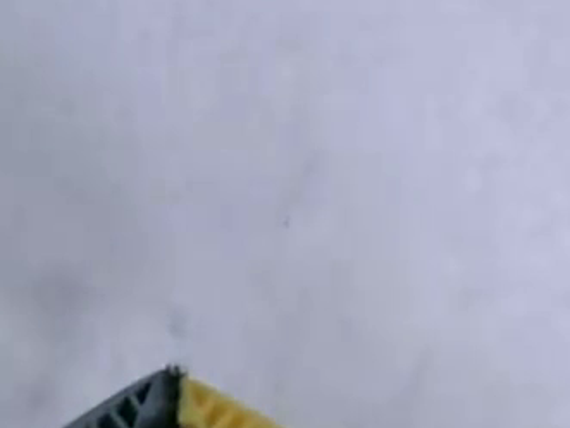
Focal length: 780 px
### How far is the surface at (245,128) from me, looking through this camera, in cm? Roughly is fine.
14

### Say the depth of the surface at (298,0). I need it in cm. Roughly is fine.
14

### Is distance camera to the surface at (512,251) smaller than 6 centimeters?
no

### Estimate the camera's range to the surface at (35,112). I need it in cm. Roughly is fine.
14

